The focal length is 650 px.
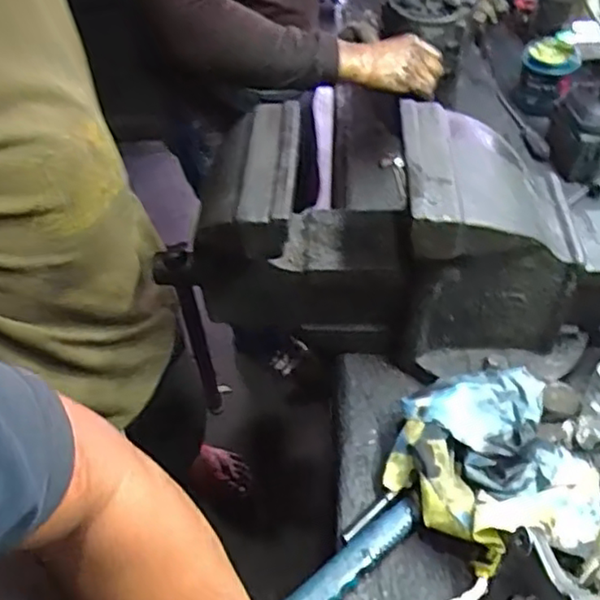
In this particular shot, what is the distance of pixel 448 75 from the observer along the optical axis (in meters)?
0.984

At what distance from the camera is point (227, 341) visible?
1.773 meters

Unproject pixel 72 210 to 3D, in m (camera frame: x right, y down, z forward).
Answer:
(-0.221, -0.087, 0.642)

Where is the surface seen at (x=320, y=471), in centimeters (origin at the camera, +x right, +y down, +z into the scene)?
(5.1, 42.4, 162.0)

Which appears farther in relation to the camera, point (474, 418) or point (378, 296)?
point (378, 296)

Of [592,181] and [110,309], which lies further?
[592,181]

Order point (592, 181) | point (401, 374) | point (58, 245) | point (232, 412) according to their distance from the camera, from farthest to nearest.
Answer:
point (232, 412) > point (592, 181) > point (401, 374) > point (58, 245)

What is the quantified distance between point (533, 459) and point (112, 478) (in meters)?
0.472

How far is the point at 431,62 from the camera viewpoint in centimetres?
91.5

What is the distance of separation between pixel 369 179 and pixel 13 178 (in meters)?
0.647

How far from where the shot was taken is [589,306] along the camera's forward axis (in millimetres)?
726

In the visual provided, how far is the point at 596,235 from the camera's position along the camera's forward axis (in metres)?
0.735

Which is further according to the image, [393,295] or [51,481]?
[393,295]

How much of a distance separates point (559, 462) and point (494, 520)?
124mm

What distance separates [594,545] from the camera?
609 mm

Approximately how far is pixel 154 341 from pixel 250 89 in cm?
42.1

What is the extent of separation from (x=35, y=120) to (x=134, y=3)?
0.395m

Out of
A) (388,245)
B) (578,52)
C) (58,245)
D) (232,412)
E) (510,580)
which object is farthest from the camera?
(232,412)

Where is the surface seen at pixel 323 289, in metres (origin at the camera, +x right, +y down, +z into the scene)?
(0.027, -0.013, 0.747)

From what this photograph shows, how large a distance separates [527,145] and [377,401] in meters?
0.581

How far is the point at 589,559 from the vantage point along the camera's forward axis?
605 mm

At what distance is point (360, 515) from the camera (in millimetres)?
683

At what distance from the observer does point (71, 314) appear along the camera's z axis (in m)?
0.699
